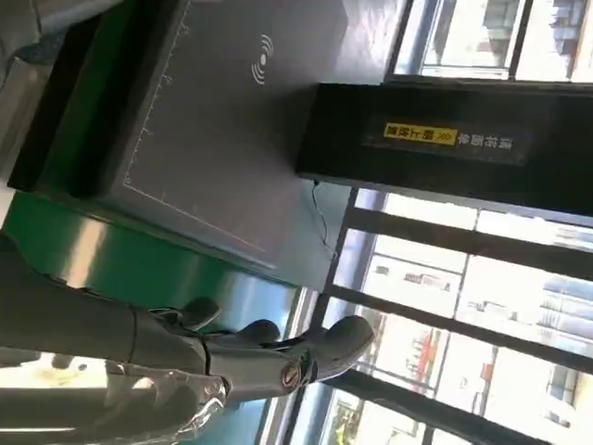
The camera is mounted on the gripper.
**Question:** The surface at (591, 203) — depth?
**Answer:** I'd say 475 millimeters.

**Question:** The surface at (89, 61) — depth?
**Answer:** I'd say 289 millimeters.

**Question:** The surface at (122, 35) — depth?
**Answer:** I'd say 309 millimeters.

**Question:** The surface at (21, 176) — depth?
**Answer:** I'd say 278 millimeters.

